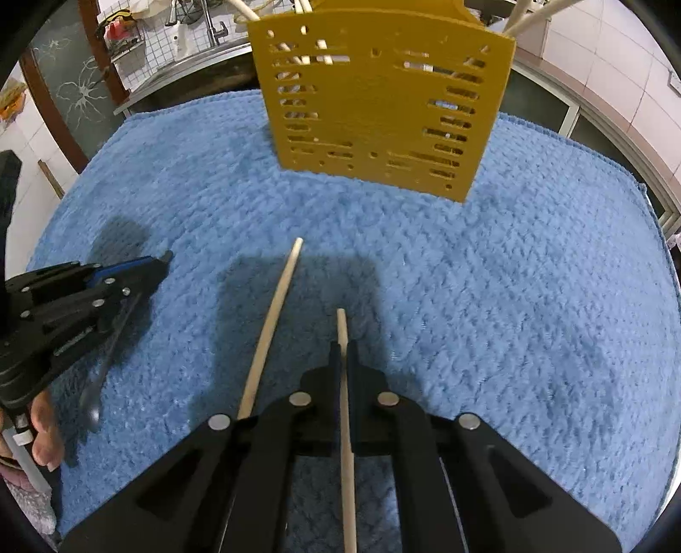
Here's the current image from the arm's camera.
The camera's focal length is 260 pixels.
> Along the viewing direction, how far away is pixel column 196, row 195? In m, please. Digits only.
0.20
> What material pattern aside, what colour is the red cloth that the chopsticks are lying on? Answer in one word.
Blue
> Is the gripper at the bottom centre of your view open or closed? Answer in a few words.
Closed, or nearly so
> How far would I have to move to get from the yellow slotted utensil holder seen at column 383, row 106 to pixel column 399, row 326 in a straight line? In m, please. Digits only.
0.13
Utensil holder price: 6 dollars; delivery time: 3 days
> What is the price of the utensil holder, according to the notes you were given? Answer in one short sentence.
The utensil holder costs 6 dollars.
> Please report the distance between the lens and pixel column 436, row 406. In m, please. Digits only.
0.12
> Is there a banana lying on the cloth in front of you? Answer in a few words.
No, there isn't one
